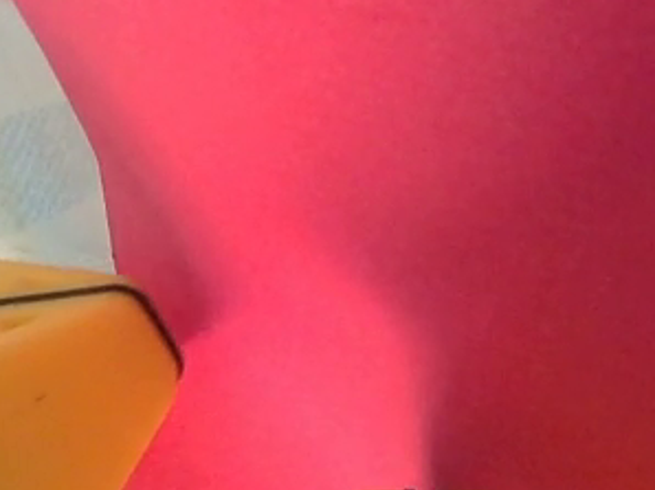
Prompt: what's the real distance pixel x=361, y=381 to pixel x=374, y=1
(in mm) Leave out the unit.
Response: 44

Prompt: Is pixel x=69, y=273 nearer the camera than pixel x=533, y=185, or is it the reverse?
Response: pixel x=533, y=185

Prompt: Checking: how far is pixel x=565, y=328 from my camera right now in mm? Leave out the unit.
Response: 70

Prompt: Depth of pixel x=361, y=381 from the viewer in mm? Leave out the unit.
Response: 96

Prompt: how far away is pixel x=374, y=1 from the camera in this shot
(in mm) Leave out the unit.
Response: 71

